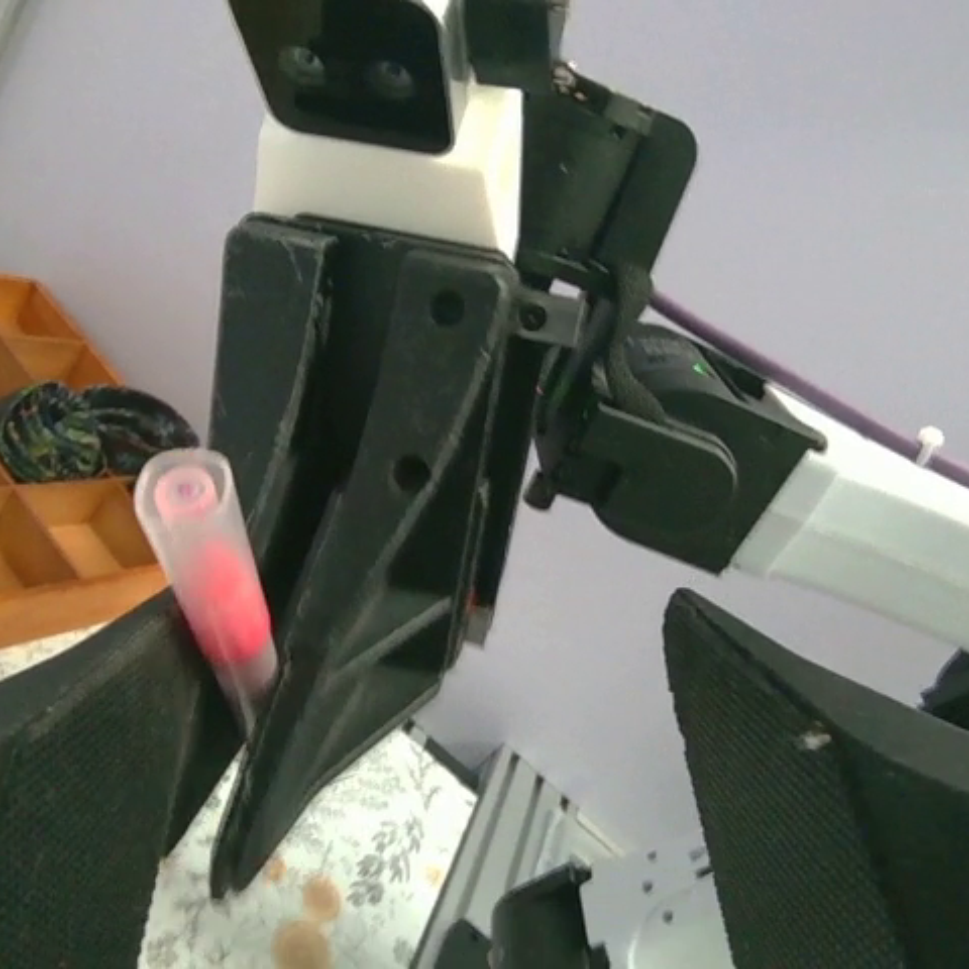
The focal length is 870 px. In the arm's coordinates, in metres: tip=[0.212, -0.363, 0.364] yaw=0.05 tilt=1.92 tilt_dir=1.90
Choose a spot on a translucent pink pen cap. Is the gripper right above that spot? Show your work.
Translucent pink pen cap: at (182, 493)
Going straight down, the gripper lands at: (322, 736)
Offset right in the picture ≈ -0.046 m
Offset up in the picture ≈ -0.025 m, after correcting for the viewing angle (in raw pixels, the point is above the landing spot)
Picture right, in the arm's axes = (cos(yaw), sin(yaw)) = (cos(0.05), sin(0.05)) = (0.999, 0.050)
Picture up, in the arm's axes = (-sin(yaw), cos(yaw)) = (-0.050, 0.999)
Move = offset right * picture right + offset up * picture up = -0.046 * (0.999, 0.050) + (-0.025) * (-0.050, 0.999) = (-0.045, -0.027) m
Goal = tip + move = (0.212, -0.363) + (-0.045, -0.027) = (0.167, -0.390) m
Distance to move = sqrt((-0.045)^2 + (-0.027)^2) = 0.052 m
Lined up (within 0.02 m)? 0.052 >= 0.02, so no
